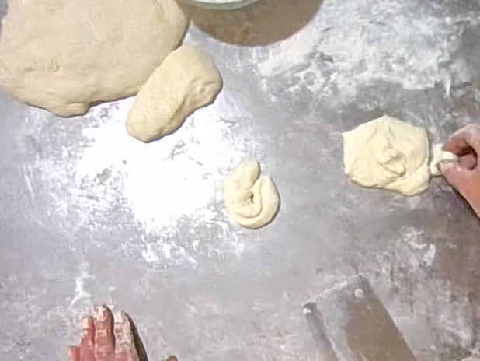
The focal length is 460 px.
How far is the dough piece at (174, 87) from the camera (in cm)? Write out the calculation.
Endpoints: (132, 136), (210, 58)
Actual size ≈ 12.3 cm
Size in the image = √((210 - 132)² + (136 - 58)²) = 110 px
Depth = focal length · actual size / size in the image = 460 · 12.3 / 110 = 51.4 cm
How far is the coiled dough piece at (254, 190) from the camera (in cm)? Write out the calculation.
Endpoints: (252, 160), (252, 229)
Actual size ≈ 7.4 cm
Size in the image = 229 - 160 = 69 px
Depth = focal length · actual size / size in the image = 460 · 7.4 / 69 = 49.3 cm
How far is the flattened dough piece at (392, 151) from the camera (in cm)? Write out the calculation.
Endpoints: (342, 135), (455, 158)
Actual size ≈ 12.3 cm
Size in the image = √((455 - 342)² + (158 - 135)²) = 115 px
Depth = focal length · actual size / size in the image = 460 · 12.3 / 115 = 49.2 cm
